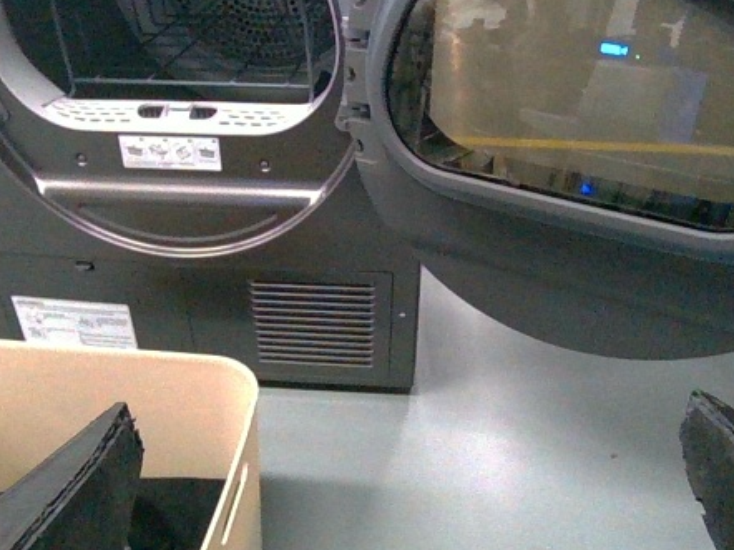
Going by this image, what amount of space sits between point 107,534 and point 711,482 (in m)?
0.084

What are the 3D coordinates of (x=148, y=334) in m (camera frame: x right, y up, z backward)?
(-0.294, -0.080, -0.880)

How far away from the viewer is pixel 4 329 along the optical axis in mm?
897

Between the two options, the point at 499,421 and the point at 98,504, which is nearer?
the point at 98,504

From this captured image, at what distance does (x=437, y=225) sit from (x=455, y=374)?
0.381 metres

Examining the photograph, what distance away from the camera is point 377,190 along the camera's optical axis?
651 millimetres

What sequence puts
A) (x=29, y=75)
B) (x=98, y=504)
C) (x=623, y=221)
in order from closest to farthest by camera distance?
1. (x=98, y=504)
2. (x=623, y=221)
3. (x=29, y=75)

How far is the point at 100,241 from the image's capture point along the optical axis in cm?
80.4

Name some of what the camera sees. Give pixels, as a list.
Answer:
- hamper [10, 391]

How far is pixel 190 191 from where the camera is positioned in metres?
0.765

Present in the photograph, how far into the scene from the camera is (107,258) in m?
0.818

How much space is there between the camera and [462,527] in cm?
73.6

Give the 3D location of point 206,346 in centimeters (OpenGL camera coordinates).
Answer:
(-21.6, -9.6, -88.4)

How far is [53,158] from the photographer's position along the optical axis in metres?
0.767

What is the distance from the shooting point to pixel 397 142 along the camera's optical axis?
1.919 feet

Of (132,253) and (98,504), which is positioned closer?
(98,504)

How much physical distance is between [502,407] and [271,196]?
0.420 metres

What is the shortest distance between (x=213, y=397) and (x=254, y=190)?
0.256 meters
